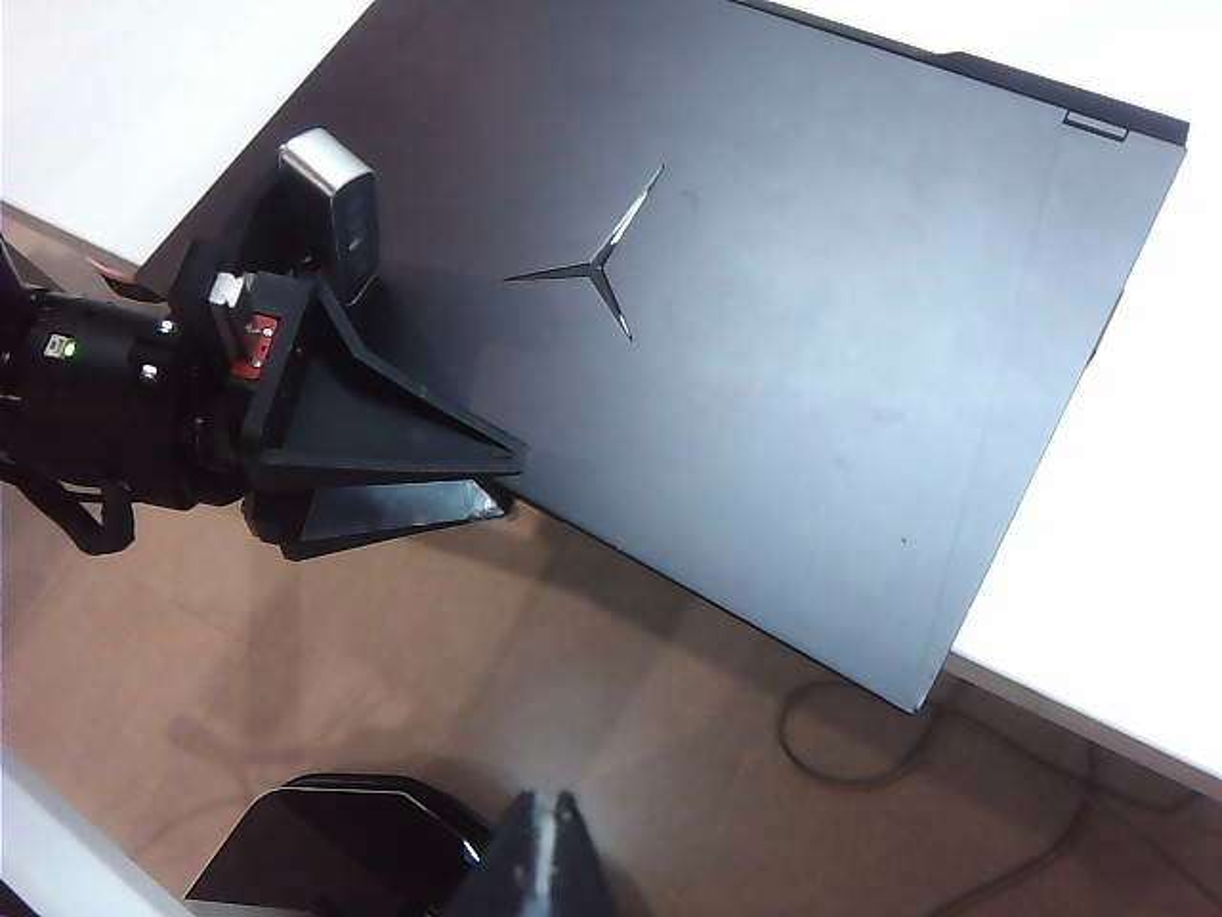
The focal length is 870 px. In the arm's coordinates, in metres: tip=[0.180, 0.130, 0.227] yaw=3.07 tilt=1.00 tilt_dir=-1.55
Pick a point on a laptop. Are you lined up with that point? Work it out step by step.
Laptop: pixel (778, 272)
Spot straight below the gripper: (747, 869)
Gap right in the image ≈ 0.038 m
Gap up in the image ≈ 0.205 m
Image right, in the arm's axes = (cos(yaw), sin(yaw)) = (cos(3.07), sin(3.07)) = (-0.997, 0.072)
Image up, in the arm's axes = (-sin(yaw), cos(yaw)) = (-0.072, -0.997)
Move = gap right * image right + gap up * image up = 0.038 * (-0.997, 0.072) + 0.205 * (-0.072, -0.997) = (-0.053, -0.202) m
New position = tip + move = (0.180, 0.130) + (-0.053, -0.202) = (0.127, -0.072) m
Length of the move = sqrt((-0.053)^2 + (-0.202)^2) = 0.209 m
Lined up (within 0.02 m)? 0.209 >= 0.02, so no
